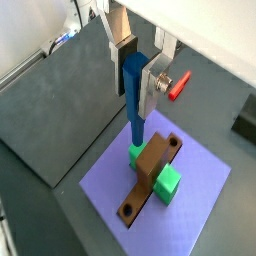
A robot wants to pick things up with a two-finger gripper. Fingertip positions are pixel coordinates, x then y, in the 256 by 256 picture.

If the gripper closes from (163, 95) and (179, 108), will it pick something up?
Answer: No

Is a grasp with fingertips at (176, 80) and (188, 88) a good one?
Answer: Yes

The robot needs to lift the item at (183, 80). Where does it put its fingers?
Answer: [[175, 83], [185, 91]]

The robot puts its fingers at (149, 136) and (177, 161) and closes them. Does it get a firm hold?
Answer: Yes

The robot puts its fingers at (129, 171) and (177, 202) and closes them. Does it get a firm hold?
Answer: Yes

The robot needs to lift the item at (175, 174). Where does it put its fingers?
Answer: [[134, 164], [174, 201]]

